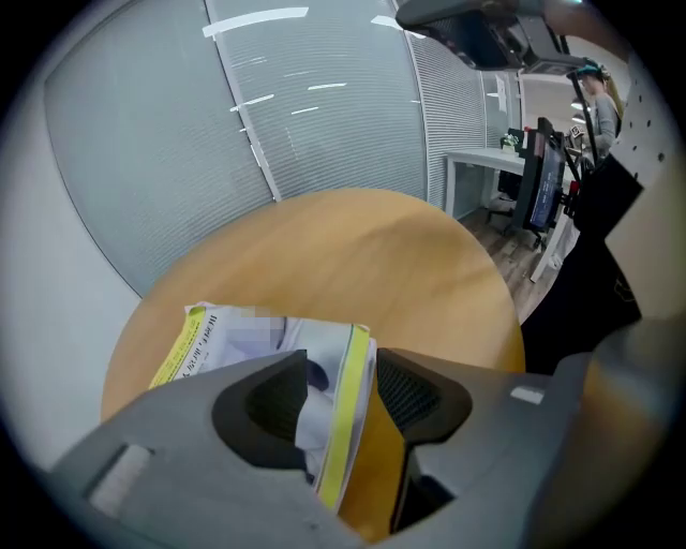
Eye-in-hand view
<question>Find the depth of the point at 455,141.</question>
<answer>The estimated depth of the point at 455,141 from the camera is 979 mm.</answer>
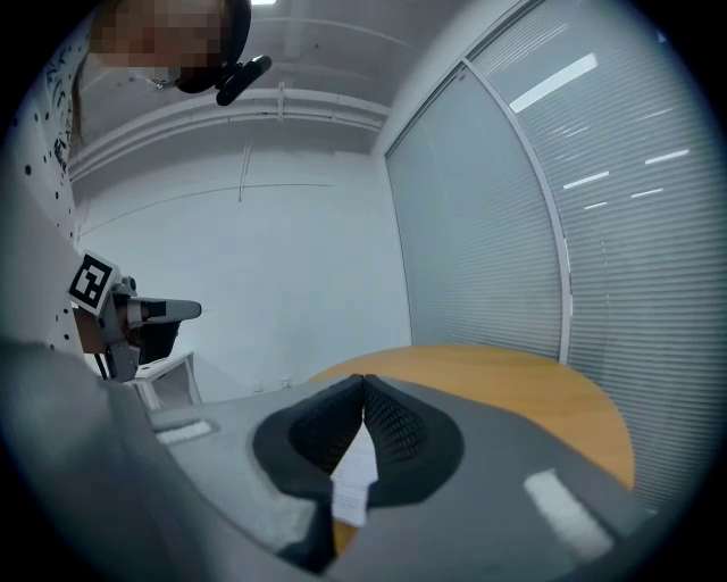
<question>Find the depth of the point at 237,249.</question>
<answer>The estimated depth of the point at 237,249 from the camera is 1269 mm.</answer>
